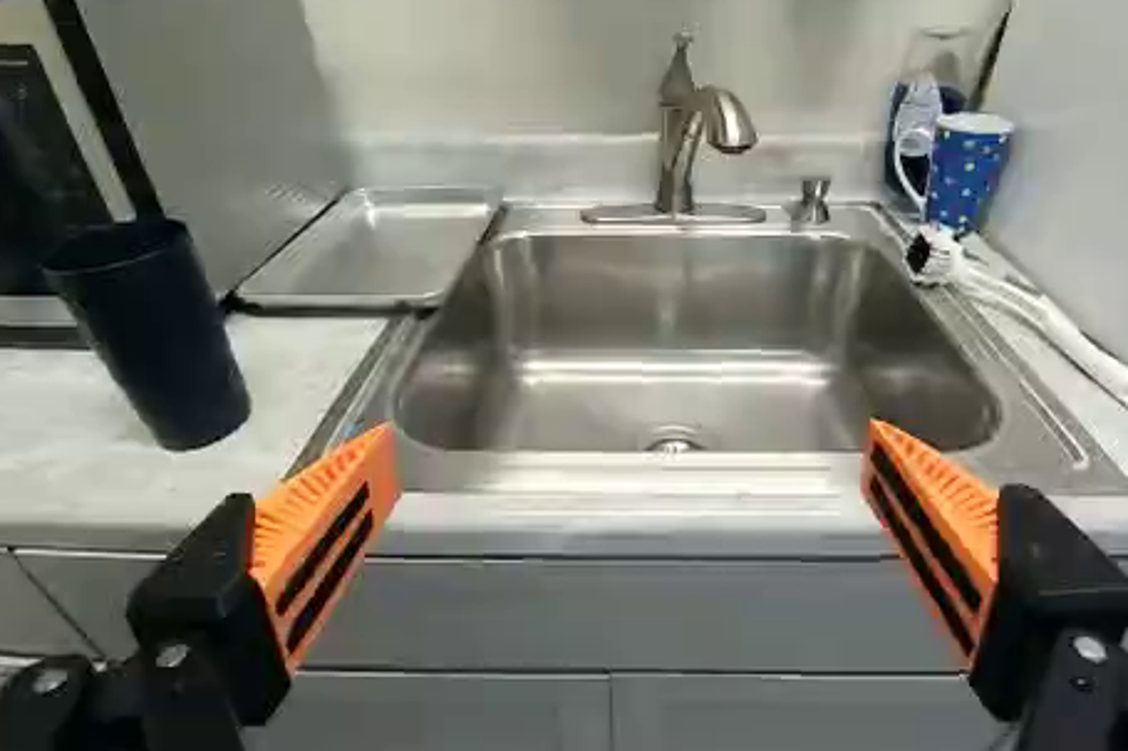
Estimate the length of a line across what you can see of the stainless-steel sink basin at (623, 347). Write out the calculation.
Real size ≈ 60.0 cm
Endpoints: (398, 347), (1008, 349)
Size in pixels = √((1008 - 398)² + (349 - 347)²) = 610 px
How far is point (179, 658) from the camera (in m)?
0.10
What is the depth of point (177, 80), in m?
0.53
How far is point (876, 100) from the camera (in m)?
0.86
